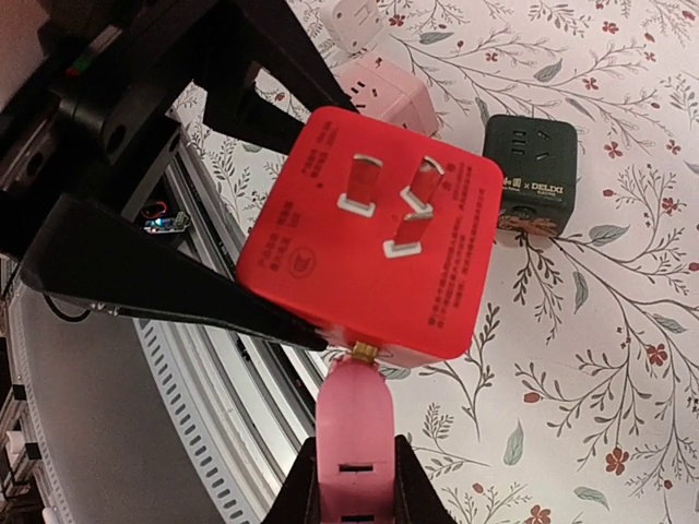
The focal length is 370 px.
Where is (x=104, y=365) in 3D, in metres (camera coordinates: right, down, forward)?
(-0.291, 0.124, 0.362)

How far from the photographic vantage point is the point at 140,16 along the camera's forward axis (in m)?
0.068

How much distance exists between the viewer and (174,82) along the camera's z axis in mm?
91

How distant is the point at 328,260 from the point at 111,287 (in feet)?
0.162

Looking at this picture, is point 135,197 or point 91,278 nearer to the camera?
point 91,278

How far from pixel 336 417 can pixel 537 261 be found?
200mm

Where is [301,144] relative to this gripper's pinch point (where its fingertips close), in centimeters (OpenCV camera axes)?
(-1.5, -8.5, 0.6)

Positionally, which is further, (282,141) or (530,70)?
(530,70)

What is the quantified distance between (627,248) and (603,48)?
0.179 m

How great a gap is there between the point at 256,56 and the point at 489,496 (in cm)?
26.8

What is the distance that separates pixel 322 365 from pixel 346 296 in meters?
0.194

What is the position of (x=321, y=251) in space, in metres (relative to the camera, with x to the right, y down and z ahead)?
(-0.007, -0.002, 0.089)

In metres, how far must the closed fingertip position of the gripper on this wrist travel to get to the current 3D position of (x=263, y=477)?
0.220

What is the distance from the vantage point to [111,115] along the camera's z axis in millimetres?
64

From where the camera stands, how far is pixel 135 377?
0.336m

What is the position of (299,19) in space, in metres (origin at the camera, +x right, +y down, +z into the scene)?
(-0.060, -0.283, 0.372)

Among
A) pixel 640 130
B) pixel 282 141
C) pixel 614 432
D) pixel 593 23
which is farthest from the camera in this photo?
pixel 593 23

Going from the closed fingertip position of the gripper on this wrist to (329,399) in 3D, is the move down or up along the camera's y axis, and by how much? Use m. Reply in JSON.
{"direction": "up", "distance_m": 0.023}

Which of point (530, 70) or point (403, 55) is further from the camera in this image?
point (403, 55)

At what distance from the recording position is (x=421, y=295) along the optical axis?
8.7cm

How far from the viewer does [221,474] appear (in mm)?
274

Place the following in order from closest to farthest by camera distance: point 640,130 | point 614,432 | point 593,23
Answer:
1. point 614,432
2. point 640,130
3. point 593,23

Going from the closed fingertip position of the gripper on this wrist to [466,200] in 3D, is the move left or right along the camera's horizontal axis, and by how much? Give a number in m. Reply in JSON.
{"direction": "right", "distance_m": 0.030}

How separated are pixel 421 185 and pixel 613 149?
0.723 feet

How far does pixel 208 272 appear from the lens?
78 mm

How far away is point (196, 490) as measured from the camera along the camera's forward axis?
0.918ft

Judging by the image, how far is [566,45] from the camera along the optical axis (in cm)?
24.6
